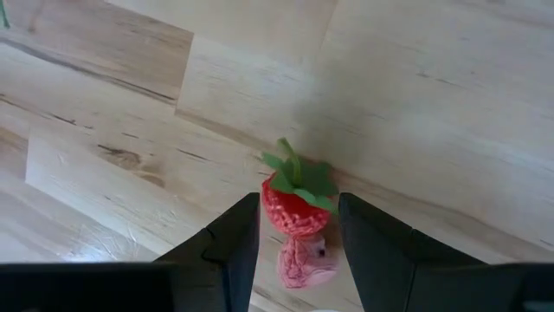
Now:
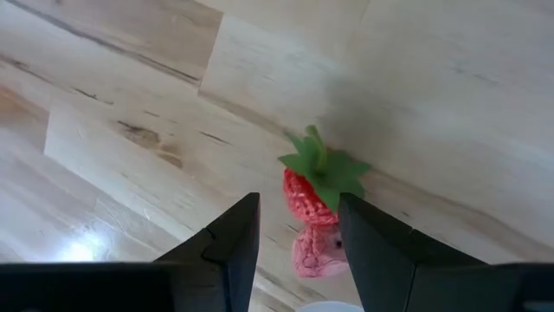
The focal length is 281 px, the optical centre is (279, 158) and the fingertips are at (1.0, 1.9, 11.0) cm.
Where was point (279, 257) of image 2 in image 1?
[265, 269]
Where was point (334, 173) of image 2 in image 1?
[312, 182]
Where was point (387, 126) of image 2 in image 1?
[359, 132]
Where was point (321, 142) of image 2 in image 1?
[294, 154]
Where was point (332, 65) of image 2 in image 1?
[302, 77]
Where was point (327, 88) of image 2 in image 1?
[299, 100]
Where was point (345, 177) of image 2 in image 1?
[322, 185]
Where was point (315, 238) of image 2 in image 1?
[297, 249]
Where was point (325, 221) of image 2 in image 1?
[304, 231]
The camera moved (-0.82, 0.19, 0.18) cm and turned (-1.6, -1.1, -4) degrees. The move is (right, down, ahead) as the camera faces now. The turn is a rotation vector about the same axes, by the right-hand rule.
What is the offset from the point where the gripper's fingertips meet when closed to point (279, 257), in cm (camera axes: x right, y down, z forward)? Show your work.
Same point in image 1: (265, 269)
Lens distortion: small
Corrected for the turn = (265, 269) rotated by (1.6, 1.1, 4) degrees = (263, 259)
Shift in x = 263 − 279 = -16 px
Pixels from centre = 263 − 279 = -16 px
Depth = (focal length × move right − pixels from centre × move ahead) / shift = (281 × (-0.82) − (-16) × 0.18) / (-16) = (-230.42 − (-2.88)) / (-16) = -227.54 / (-16) = 14.2 cm
Right of the camera = (x − centre x) × depth / focal length = (279 − 279) × 14.2 / 281 = 0.0 cm
Down from the camera = (y − centre y) × depth / focal length = (257 − 158) × 14.2 / 281 = 5.0 cm
Offset = (right, down, depth) − fingertips = (0.0, 5.0, 14.2) − (1.0, 1.9, 11.0) = (-1.0, 3.1, 3.2) cm
Is that point where the fingertips would close? no
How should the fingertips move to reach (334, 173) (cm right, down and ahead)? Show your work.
Same point in image 1: (312, 182)
Lens distortion: small
Corrected for the turn = (312, 182) rotated by (1.6, 1.1, 4) degrees = (316, 177)
Shift in x = 316 − 334 = -18 px
Pixels from centre = 316 − 279 = 37 px
Depth = (focal length × move right − pixels from centre × move ahead) / shift = (281 × (-0.82) − 37 × 0.18) / (-18) = (-230.42 − 6.66) / (-18) = -237.08 / (-18) = 13.2 cm
Right of the camera = (x − centre x) × depth / focal length = (334 − 279) × 13.2 / 281 = 2.6 cm
Down from the camera = (y − centre y) × depth / focal length = (173 − 158) × 13.2 / 281 = 0.7 cm
Offset = (right, down, depth) − fingertips = (2.6, 0.7, 13.2) − (1.0, 1.9, 11.0) = (1.6, -1.2, 2.2) cm
Is that point where the fingertips would close? no
